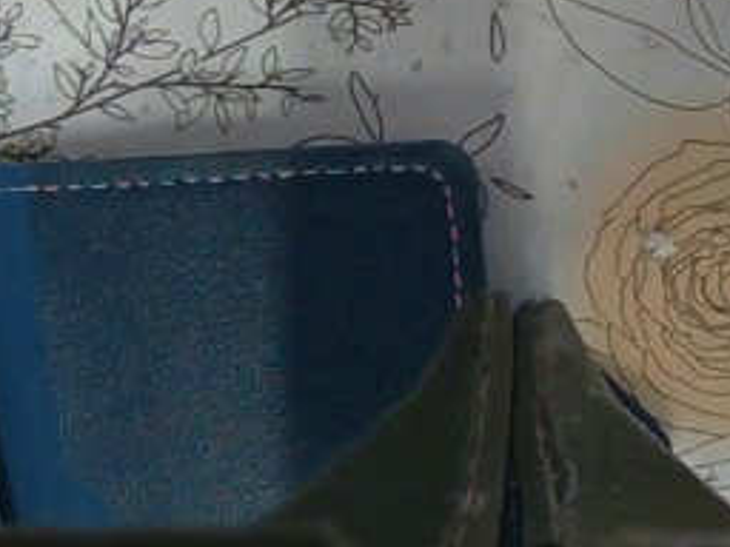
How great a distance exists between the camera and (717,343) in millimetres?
156

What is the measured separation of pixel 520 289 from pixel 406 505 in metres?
0.077

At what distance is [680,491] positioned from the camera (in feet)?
0.283

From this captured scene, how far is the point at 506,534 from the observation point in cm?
8.2

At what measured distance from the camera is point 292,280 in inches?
6.54

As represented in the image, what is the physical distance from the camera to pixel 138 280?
172mm

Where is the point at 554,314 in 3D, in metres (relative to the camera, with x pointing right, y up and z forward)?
(0.021, -0.004, 0.136)

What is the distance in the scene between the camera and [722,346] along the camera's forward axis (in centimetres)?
15.6

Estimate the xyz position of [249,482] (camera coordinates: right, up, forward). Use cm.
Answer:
(-1.5, -2.9, 17.9)

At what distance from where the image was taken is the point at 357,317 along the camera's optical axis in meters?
0.166

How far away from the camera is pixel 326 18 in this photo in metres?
0.153

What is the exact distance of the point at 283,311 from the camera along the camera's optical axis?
16.8cm

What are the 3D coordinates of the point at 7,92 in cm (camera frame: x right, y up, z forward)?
(-4.6, 2.4, 16.8)
